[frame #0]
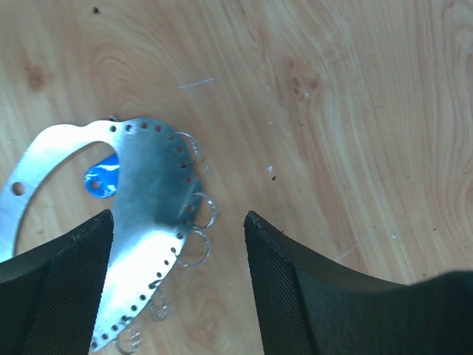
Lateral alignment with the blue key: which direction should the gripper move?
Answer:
left
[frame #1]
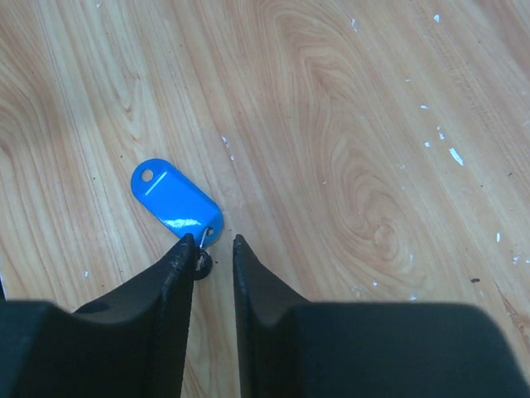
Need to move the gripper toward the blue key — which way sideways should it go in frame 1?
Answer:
left
